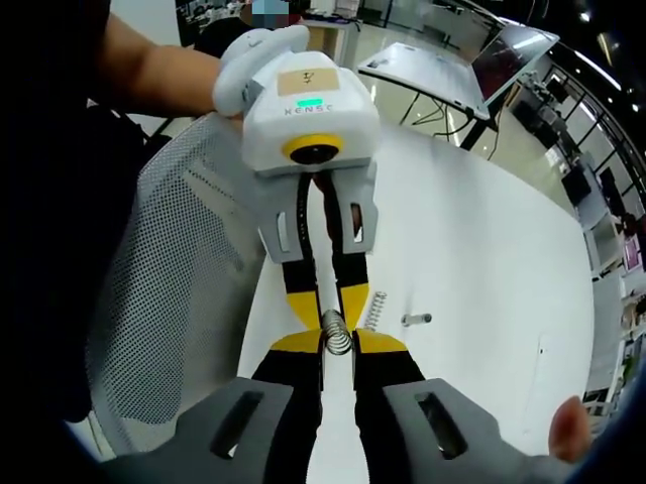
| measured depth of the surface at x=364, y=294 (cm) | 14.6 |
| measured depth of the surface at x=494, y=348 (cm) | 24.9 |
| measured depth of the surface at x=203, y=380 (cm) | 18.8 |
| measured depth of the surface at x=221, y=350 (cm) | 22.9 |
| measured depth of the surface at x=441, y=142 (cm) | 43.7 |
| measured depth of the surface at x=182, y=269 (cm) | 18.1 |
